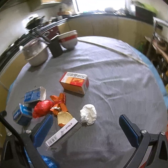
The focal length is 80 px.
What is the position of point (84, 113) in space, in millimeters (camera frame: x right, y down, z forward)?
(1, 73, 186)

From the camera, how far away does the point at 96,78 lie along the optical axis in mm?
289

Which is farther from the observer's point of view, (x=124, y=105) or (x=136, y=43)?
(x=136, y=43)

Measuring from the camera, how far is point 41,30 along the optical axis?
66.3 centimetres

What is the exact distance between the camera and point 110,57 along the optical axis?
1.168 ft

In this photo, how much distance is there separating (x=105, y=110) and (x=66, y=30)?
4.682 ft

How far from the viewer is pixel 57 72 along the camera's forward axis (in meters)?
0.353

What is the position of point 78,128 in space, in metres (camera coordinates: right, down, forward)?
(-0.016, 0.118, 0.189)

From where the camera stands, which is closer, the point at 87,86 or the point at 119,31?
the point at 87,86

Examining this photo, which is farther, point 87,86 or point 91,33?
point 91,33

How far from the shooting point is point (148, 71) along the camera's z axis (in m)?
0.260

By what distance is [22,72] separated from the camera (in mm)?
449

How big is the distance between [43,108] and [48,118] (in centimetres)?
12.4

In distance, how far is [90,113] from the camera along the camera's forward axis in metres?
0.191

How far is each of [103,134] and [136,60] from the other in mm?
355

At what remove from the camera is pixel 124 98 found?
224mm

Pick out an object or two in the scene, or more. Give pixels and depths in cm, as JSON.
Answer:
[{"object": "crumpled white tissue", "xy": [88, 114], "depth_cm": 18.9}, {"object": "orange box", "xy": [74, 82], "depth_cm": 23.5}, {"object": "long white box", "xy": [63, 132], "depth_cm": 15.3}]

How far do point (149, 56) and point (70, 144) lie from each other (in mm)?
1143
